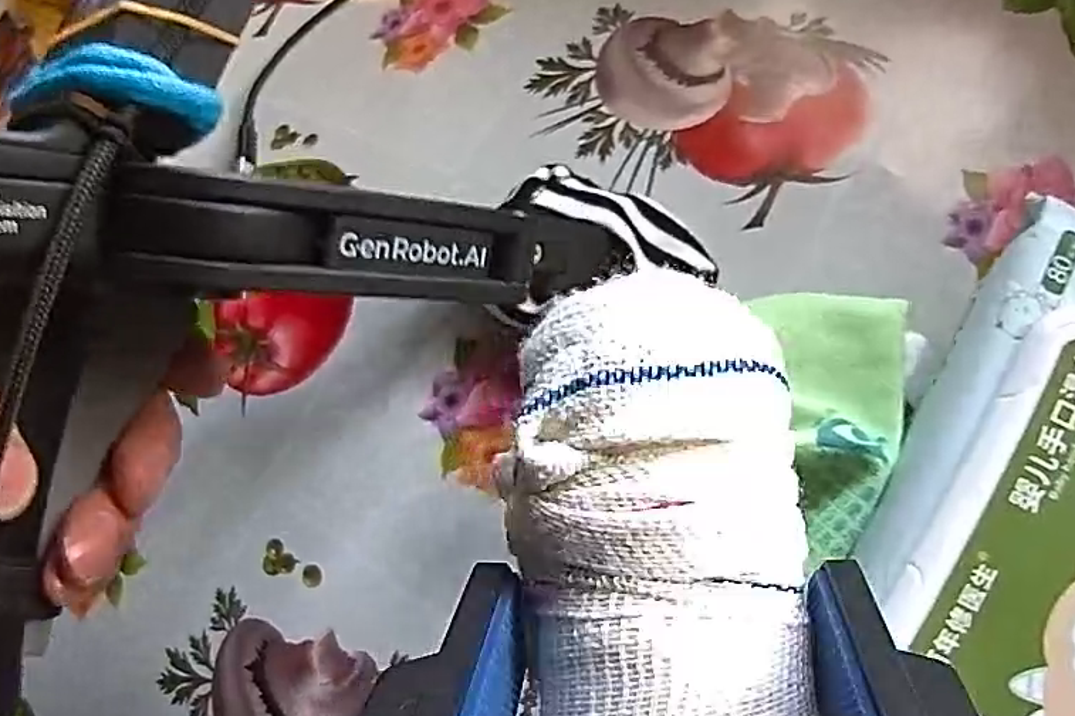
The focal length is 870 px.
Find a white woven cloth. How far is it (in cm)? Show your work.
Pixel: (648, 475)
Edges: (521, 576), (805, 543)
Apparent size = √((805 - 521)² + (576 - 543)²) = 286 px
Real size ≈ 3.8 cm
Depth = focal length · real size / apparent size = 870 · 3.8 / 286 = 11.6 cm
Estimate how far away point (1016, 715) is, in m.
0.144
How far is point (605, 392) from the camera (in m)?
0.109
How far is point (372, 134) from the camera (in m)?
0.318
